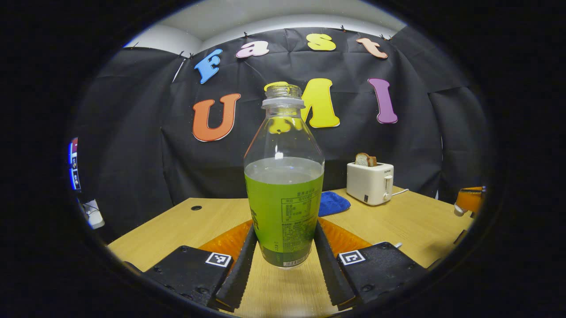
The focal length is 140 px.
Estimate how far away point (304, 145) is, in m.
0.09
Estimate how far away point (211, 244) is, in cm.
8.2
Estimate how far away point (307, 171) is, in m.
0.09
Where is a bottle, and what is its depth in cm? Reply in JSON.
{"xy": [284, 158], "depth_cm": 8.7}
